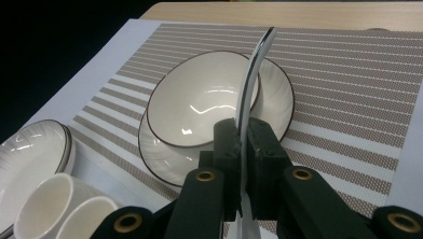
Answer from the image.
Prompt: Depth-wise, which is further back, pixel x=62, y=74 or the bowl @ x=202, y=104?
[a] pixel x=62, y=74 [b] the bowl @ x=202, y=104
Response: a

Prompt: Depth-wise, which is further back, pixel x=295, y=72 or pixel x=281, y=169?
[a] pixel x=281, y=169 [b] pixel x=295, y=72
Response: b

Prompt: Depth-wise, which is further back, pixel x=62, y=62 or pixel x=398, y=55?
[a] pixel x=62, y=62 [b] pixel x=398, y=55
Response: a

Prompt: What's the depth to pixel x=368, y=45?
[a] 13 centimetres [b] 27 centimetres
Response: b

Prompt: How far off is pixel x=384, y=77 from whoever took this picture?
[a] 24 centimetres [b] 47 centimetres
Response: a

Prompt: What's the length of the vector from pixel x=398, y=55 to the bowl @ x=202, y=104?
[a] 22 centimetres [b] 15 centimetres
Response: a

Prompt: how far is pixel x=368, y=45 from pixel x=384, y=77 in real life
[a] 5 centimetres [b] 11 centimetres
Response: a

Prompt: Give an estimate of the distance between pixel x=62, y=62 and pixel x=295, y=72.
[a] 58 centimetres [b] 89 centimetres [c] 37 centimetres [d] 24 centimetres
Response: a

